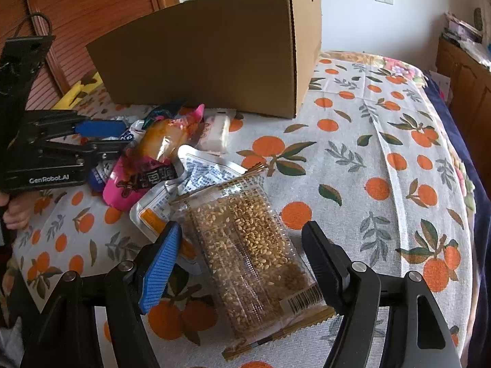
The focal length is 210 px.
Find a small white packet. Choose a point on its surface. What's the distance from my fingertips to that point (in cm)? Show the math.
Where the fingertips would meet: pixel (242, 226), depth ≈ 12.9 cm
Small white packet: pixel (213, 141), depth ≈ 17.0 cm
Ahead = object depth − fingertip depth = 17.0 − 12.9 = 4.1 cm
Right of the fingertips ≈ -2.4 cm
Down from the fingertips ≈ -5.9 cm
Distance = √(ahead² + right² + down²) = √(4.1² + (-2.4)² + (-5.9)²) = 7.6 cm
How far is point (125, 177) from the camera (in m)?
0.159
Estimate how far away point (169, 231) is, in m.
0.097
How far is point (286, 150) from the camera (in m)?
0.168
